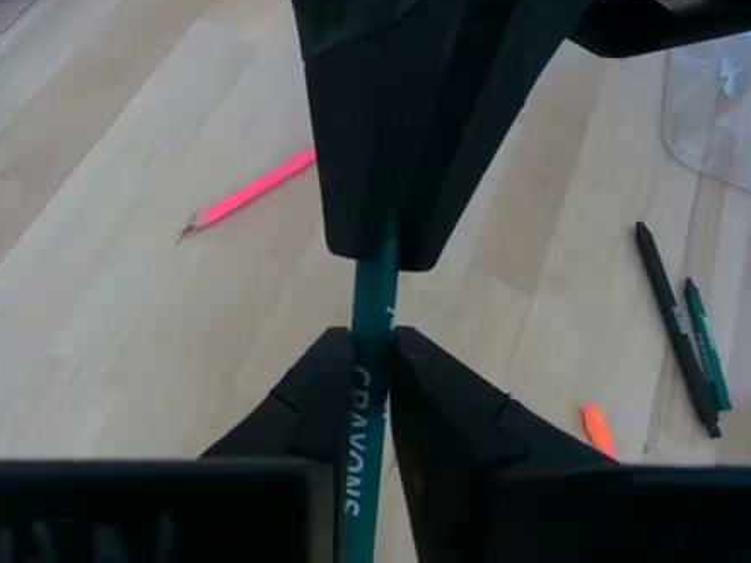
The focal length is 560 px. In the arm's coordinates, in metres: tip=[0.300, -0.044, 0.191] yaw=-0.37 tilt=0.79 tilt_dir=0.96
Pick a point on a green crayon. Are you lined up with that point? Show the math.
Green crayon: pixel (374, 297)
Going straight down, the gripper lands at: (255, 450)
Error right in the picture ≈ -0.004 m
Error up in the picture ≈ 0.007 m
Picture right, in the arm's axes = (cos(yaw), sin(yaw)) = (cos(-0.37), sin(-0.37)) = (0.932, -0.362)
Picture up, in the arm's axes = (-sin(yaw), cos(yaw)) = (0.362, 0.932)
Move = error right * picture right + error up * picture up = -0.004 * (0.932, -0.362) + 0.007 * (0.362, 0.932) = (-0.001, 0.008) m
Goal = tip + move = (0.300, -0.044) + (-0.001, 0.008) = (0.299, -0.036) m
Distance to move = sqrt((-0.001)^2 + 0.008^2) = 0.008 m
Lined up (within 0.02 m)? 0.008 < 0.02, so yes
